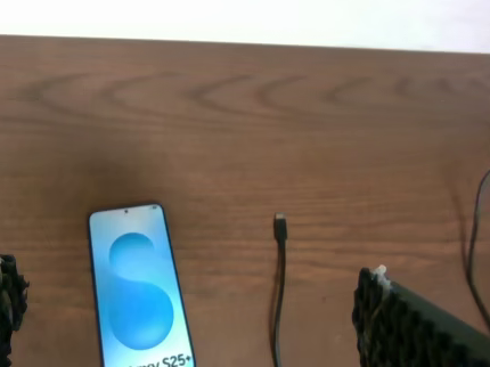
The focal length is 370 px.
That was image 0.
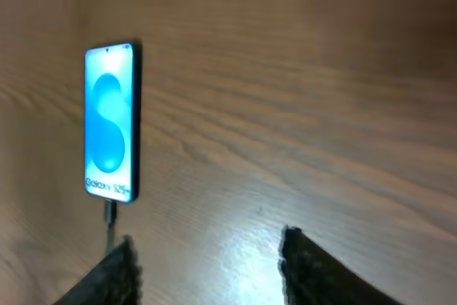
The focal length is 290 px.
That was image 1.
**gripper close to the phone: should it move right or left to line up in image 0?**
left

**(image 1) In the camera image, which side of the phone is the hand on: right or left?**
right

